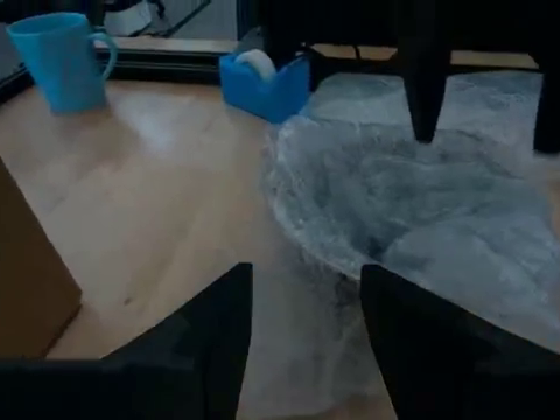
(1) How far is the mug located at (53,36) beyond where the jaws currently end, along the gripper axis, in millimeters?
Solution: 354 mm
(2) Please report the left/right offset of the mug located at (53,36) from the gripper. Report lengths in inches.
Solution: left by 9.8 in
